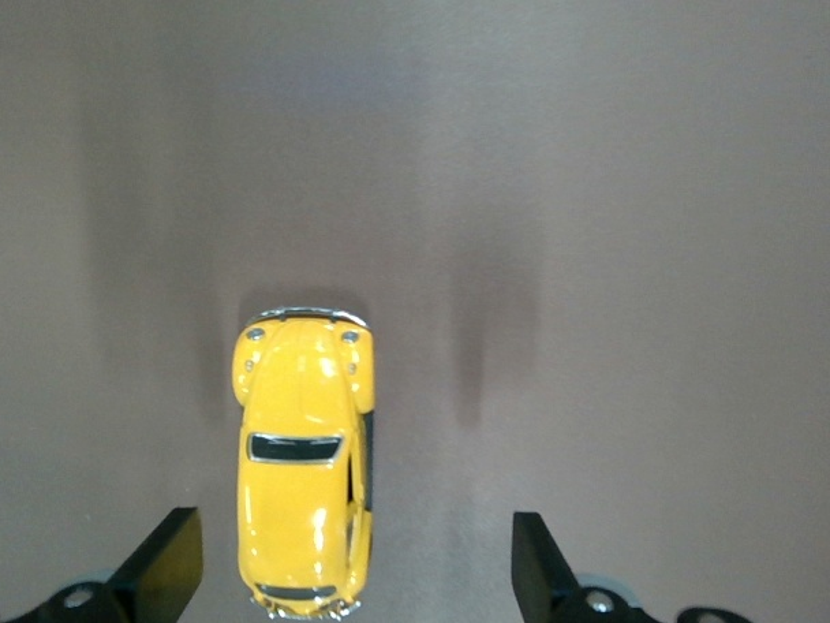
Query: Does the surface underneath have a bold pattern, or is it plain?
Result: It is a plain greyish surface with just some soft, darker streaks of shadow or reflection.
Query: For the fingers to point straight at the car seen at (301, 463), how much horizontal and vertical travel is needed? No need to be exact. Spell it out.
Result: left by two centimetres, up by two centimetres
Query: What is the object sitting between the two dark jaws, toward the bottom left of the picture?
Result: It is a yellow toy car seen from above.
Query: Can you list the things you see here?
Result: I can see a yellow toy car, a plain greyish surface and two black gripper jaws at the bottom edge.
